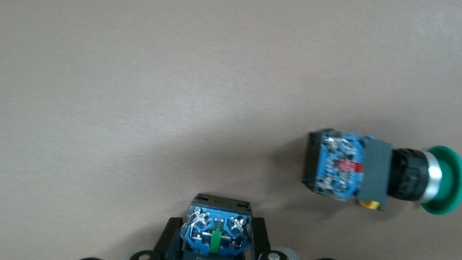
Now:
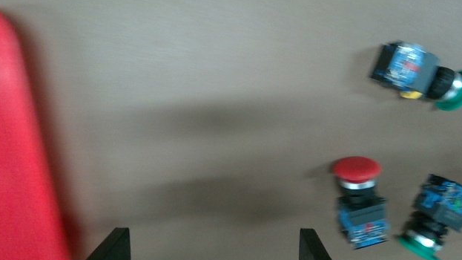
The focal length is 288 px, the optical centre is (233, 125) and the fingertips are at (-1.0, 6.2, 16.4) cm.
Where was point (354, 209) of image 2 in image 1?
out of view
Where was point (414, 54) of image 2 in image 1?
[346, 147]
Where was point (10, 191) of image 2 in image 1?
out of view
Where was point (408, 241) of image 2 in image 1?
out of view
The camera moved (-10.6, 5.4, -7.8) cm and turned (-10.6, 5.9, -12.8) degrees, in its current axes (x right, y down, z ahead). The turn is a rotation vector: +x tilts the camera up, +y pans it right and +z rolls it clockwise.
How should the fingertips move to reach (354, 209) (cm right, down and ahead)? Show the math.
In image 1: out of view, so can't triangulate
Estimated depth ≈ 25.6 cm
Right of the camera = (x - centre x) · depth / focal length = (354 - 233) · 25.6 / 288 = 10.8 cm
Down from the camera = (y - centre y) · depth / focal length = (209 - 125) · 25.6 / 288 = 7.5 cm
Offset = (right, down, depth) - fingertips = (10.8, 7.5, 25.6) - (-1.0, 6.2, 16.4) = (11.8, 1.3, 9.2) cm
Would closing now pinch that exact spot? no
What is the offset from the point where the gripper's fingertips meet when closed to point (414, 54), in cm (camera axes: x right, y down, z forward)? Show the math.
In image 1: (346, 147)
Lens distortion: small
Without the rotation = (346, 147) rotated by (10.6, -5.9, 12.8) degrees = (311, 115)
Shift in x = 311 - 414 = -103 px
Pixels from centre = 311 - 233 = 78 px
Depth = (focal length · move right - pixels from centre · move ahead) / shift = (288 · (-10.6) - 78 · (-7.8)) / (-103) = (-3052.8 - (-608.4)) / (-103) = -2444.4 / (-103) = 23.7 cm
Right of the camera = (x - centre x) · depth / focal length = (414 - 233) · 23.7 / 288 = 14.9 cm
Down from the camera = (y - centre y) · depth / focal length = (54 - 125) · 23.7 / 288 = -5.8 cm
Offset = (right, down, depth) - fingertips = (14.9, -5.8, 23.7) - (-1.0, 6.2, 16.4) = (15.9, -12.0, 7.3) cm
Would closing now pinch that exact spot? no
